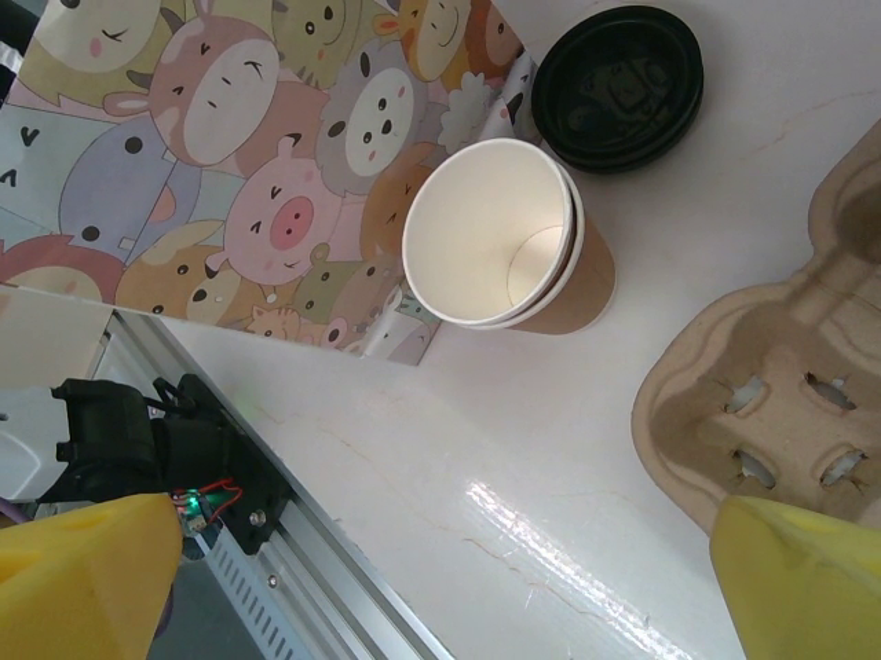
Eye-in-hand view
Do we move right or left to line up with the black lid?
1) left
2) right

2

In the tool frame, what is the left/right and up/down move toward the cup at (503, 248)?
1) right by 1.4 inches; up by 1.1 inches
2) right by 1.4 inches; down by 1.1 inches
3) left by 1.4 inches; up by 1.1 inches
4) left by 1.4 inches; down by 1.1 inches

2

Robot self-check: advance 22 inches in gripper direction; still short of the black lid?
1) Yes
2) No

2

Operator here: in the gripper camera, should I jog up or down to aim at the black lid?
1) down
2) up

2

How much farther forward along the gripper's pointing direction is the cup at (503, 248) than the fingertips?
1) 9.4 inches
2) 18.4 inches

1

